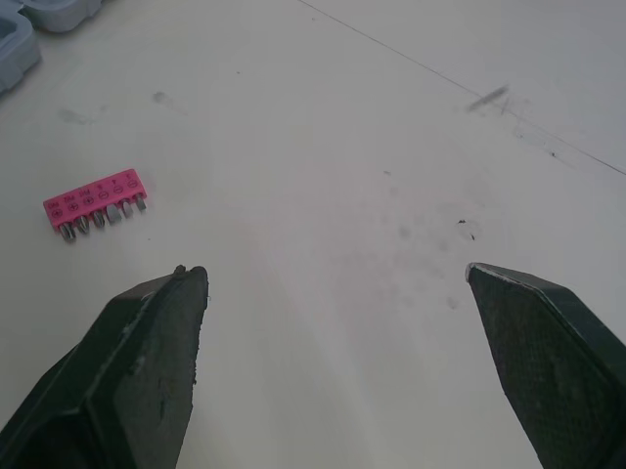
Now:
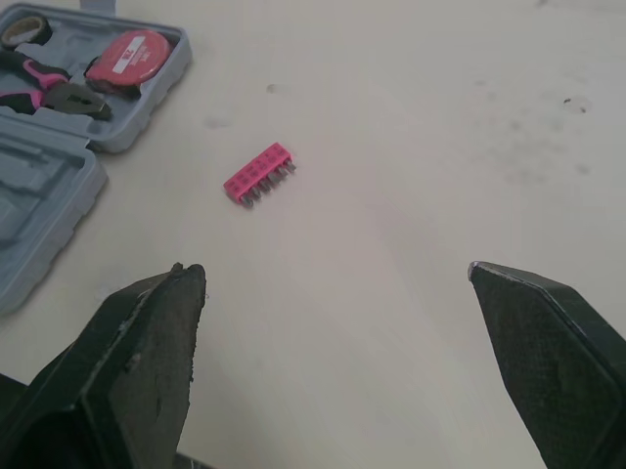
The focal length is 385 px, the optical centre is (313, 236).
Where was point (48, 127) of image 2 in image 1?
out of view
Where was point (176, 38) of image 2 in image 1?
out of view
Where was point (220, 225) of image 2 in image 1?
[19, 252]
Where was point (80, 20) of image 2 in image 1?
out of view
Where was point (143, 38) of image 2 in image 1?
out of view
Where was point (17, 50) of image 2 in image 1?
out of view
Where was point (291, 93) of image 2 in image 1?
[180, 113]
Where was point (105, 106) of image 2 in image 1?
out of view
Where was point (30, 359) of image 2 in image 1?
out of view
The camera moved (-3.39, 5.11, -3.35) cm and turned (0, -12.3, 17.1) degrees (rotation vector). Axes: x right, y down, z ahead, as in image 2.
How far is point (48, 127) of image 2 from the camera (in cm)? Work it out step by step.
Match in image 1: out of view, so can't triangulate
Depth by eye ≈ 28.4 cm
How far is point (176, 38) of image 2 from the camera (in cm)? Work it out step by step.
Match in image 1: out of view, so can't triangulate
Depth by eye ≈ 31.3 cm
